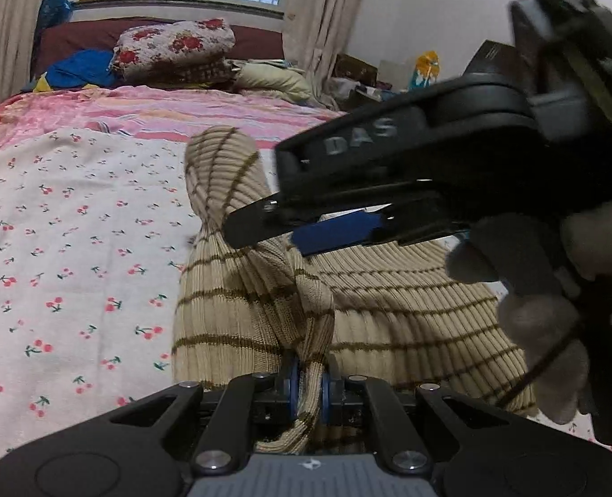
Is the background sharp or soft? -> Somewhat soft and grainy
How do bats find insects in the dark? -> Many bats make high-pitched calls and listen for the echoes.
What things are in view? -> Black gripper, striped knit fabric, bed, bedding, curtains
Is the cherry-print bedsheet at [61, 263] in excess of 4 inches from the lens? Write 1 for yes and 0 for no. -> 1
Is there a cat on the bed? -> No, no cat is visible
